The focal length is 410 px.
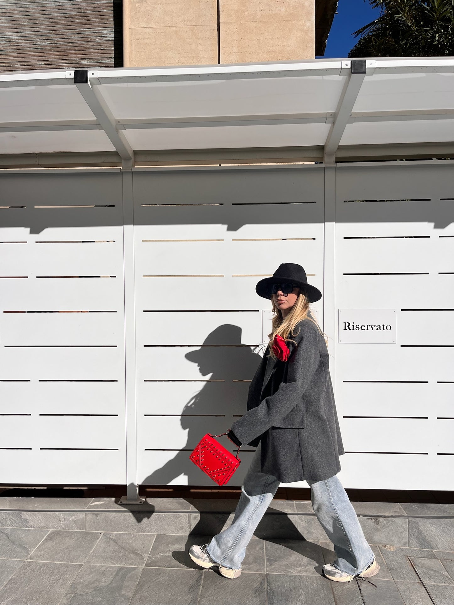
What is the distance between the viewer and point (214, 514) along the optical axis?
341 cm

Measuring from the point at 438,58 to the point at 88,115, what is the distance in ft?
7.62

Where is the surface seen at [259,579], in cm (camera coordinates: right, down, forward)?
(21, 184, 272)

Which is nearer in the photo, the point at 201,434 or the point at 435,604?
the point at 435,604

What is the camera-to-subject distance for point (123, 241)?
3.58 m

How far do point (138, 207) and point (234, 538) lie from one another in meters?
2.67

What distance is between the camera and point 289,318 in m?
2.67

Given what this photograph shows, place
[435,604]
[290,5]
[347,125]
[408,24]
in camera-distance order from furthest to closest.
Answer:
[408,24]
[290,5]
[347,125]
[435,604]

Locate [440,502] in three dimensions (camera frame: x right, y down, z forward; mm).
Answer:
(1924, 1803, 3680)

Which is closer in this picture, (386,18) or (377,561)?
(377,561)

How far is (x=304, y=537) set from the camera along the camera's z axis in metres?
3.18

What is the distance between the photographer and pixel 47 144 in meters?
3.44

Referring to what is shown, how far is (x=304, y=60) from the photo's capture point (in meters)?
2.46

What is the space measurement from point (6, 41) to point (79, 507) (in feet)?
14.8

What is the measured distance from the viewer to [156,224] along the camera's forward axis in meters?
3.57

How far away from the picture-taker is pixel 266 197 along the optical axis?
11.6 ft

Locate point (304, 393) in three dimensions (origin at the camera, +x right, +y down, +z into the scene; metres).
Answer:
(0.49, 0.58, 2.60)

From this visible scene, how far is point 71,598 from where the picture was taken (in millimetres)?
2570

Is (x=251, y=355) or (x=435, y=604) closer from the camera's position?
(x=435, y=604)

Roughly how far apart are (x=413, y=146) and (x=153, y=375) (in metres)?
2.99

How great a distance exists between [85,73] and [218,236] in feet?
5.10

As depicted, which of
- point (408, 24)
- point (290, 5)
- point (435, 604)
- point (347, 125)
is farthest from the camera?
point (408, 24)

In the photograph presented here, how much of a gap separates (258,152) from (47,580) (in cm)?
358
